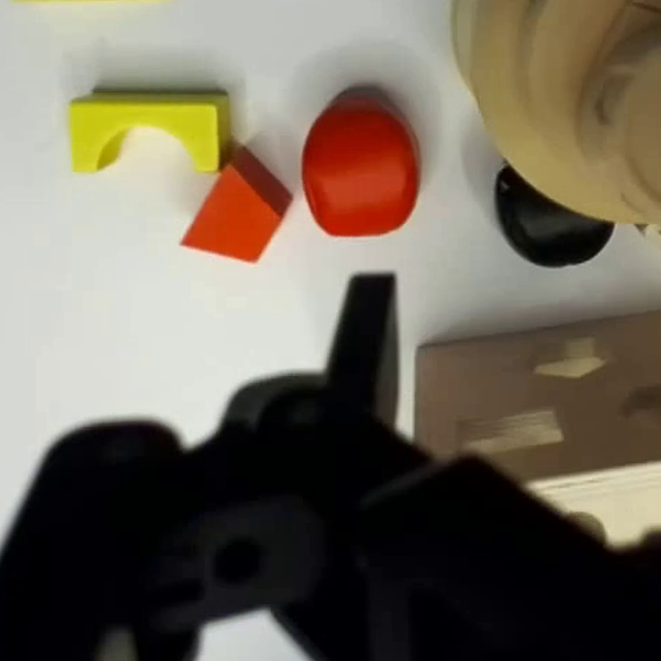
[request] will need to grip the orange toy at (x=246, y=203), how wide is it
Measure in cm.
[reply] roughly 3.0 cm
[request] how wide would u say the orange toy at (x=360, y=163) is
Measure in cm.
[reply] roughly 4.7 cm
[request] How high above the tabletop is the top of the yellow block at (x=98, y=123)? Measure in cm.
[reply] roughly 3.0 cm
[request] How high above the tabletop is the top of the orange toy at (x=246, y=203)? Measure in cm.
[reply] roughly 3.8 cm
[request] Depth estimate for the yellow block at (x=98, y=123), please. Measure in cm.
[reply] roughly 41.9 cm
